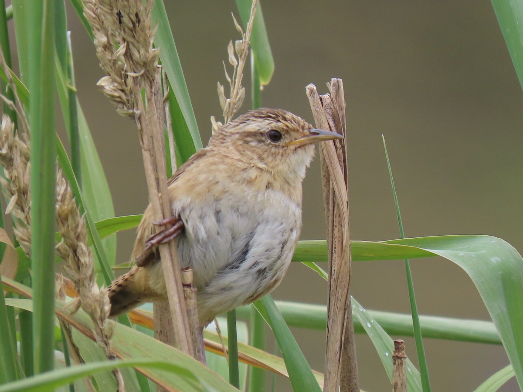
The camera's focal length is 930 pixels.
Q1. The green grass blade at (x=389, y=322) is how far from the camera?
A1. 34.2 cm

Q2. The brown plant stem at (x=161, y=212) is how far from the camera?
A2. 27.1 cm

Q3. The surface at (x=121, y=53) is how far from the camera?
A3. 24.9 cm

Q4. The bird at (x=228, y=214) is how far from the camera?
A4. 32.6 cm

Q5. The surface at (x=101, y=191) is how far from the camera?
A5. 36.0 cm

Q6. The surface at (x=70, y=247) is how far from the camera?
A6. 23.1 cm

